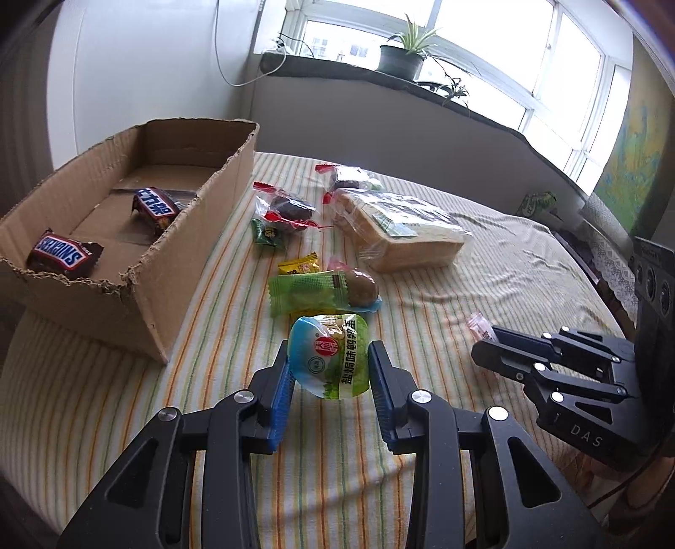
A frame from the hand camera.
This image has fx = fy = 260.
Prompt: depth check: pixel column 180, row 197 vs pixel column 200, row 283, which is farther
Response: pixel column 180, row 197

Prompt: how much further back is pixel column 546, row 202 compared to pixel column 239, row 179
Give it in centimeters.
Response: 50.8 cm

Prompt: Give the depth of pixel column 352, row 125 relative to the camera. Give it in centimeters.
Response: 64.7 cm

Prompt: More than 70 cm between the camera and pixel column 287, row 160? Write 1 for yes and 0 for no.
Response: 0

